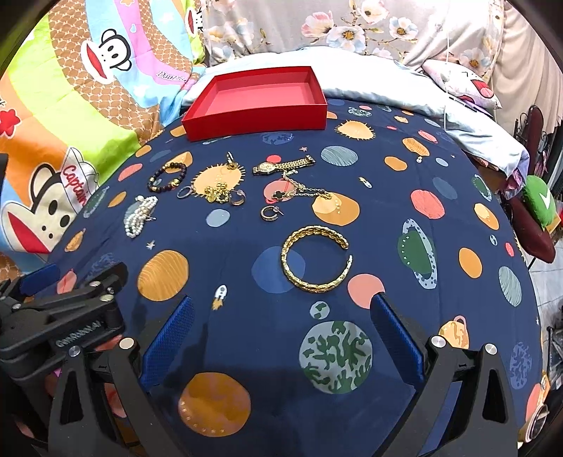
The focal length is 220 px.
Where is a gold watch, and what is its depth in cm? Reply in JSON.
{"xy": [281, 165], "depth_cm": 26.6}
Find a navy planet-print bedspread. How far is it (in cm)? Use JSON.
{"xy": [404, 196], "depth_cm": 22.2}
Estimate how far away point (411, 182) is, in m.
0.24
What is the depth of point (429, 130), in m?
0.36
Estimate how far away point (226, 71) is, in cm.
69.9
